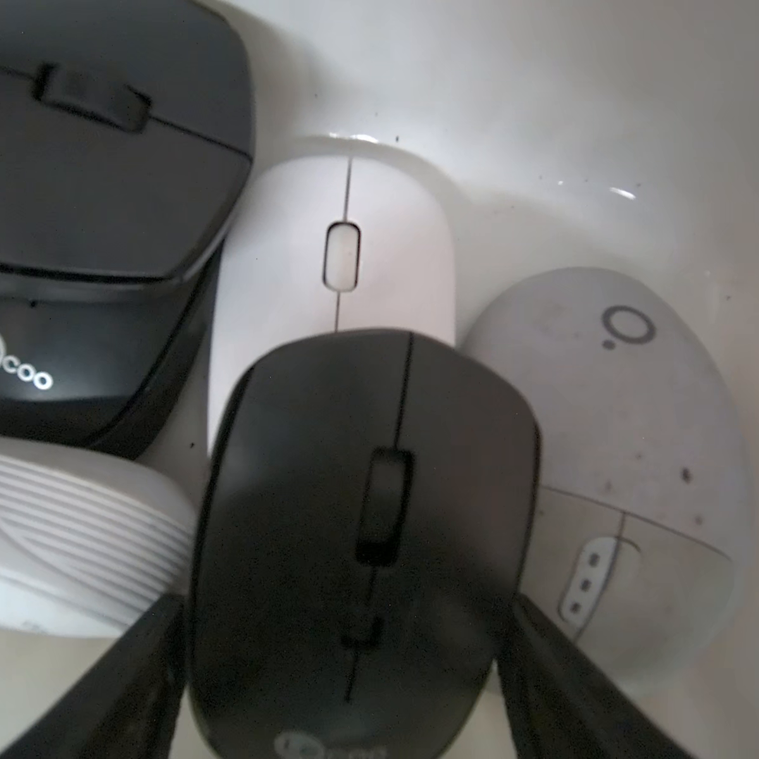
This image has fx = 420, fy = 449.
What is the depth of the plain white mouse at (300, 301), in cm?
9.8
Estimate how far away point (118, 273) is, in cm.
8.5
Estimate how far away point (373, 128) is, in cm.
11.0
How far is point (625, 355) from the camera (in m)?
0.097
